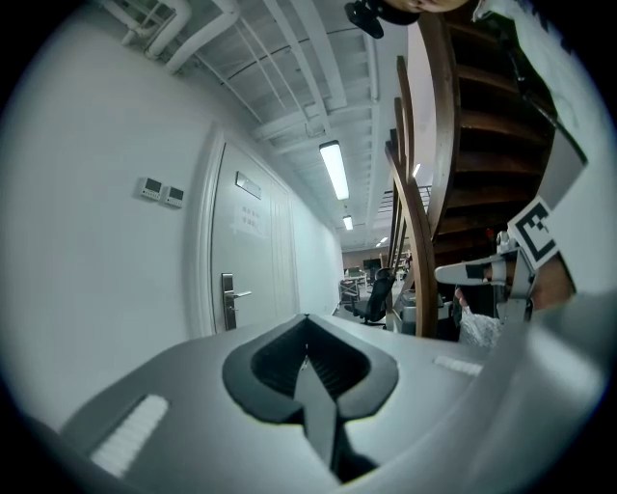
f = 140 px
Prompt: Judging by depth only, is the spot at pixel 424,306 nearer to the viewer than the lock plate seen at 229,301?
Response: No

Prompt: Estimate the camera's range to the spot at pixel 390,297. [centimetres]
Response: Approx. 265.2 cm

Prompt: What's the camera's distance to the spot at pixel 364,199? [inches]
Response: Approx. 117.3 in

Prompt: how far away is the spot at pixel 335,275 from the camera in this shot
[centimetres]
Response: Approx. 372.3 cm

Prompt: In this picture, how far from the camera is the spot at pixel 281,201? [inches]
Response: Approx. 56.7 in

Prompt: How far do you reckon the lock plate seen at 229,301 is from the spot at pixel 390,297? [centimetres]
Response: Approx. 298.1 cm

